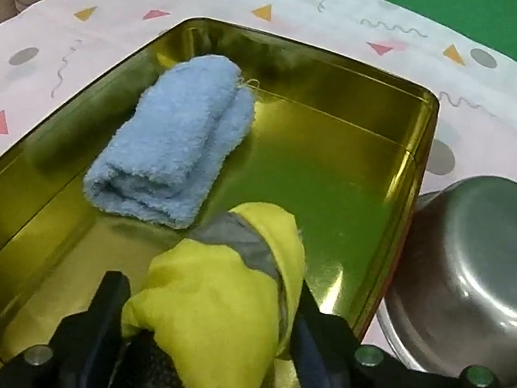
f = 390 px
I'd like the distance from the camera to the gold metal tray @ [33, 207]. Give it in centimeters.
20.3cm, roughly.
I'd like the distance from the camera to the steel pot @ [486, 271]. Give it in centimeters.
12.6cm, roughly.
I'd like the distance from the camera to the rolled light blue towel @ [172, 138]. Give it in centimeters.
19.3cm, roughly.
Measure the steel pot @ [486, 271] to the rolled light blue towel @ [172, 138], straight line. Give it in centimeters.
Approximately 16.0cm.
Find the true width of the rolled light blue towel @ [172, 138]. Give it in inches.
2.3in or so.
